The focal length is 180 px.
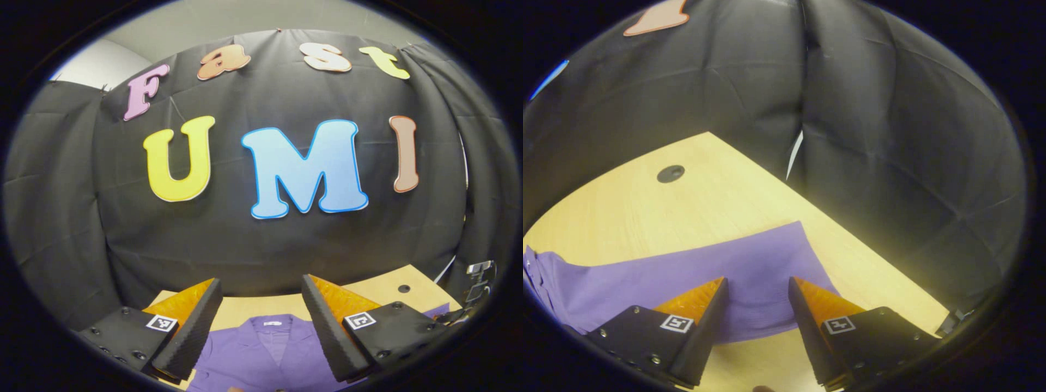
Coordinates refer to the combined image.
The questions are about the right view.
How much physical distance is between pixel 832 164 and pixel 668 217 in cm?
41.1

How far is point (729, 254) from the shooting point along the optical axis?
0.509 feet

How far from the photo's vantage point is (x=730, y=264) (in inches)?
5.80

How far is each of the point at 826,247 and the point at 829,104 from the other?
1.296ft

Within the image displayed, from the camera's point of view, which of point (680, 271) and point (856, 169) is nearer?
point (680, 271)

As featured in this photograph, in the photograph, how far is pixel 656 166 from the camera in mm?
271

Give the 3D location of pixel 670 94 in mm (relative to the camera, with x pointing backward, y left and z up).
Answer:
(-255, 231, 249)

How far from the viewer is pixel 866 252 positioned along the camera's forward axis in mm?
175

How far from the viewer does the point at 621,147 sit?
0.25 metres

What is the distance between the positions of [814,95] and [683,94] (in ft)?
1.07

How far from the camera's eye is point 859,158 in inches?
16.41

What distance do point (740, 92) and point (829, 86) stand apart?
224mm

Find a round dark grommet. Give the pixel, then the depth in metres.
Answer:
(670, 174), 0.257 metres

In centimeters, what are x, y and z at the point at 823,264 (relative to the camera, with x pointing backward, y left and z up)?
(-16.3, -4.1, -7.7)

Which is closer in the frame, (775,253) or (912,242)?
(775,253)

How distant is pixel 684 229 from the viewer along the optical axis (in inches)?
7.12

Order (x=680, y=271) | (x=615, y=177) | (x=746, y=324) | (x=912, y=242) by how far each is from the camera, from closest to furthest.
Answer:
1. (x=746, y=324)
2. (x=680, y=271)
3. (x=615, y=177)
4. (x=912, y=242)

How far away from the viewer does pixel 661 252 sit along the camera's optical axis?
15.2 cm

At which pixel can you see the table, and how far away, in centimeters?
(659, 211), 19.5 centimeters
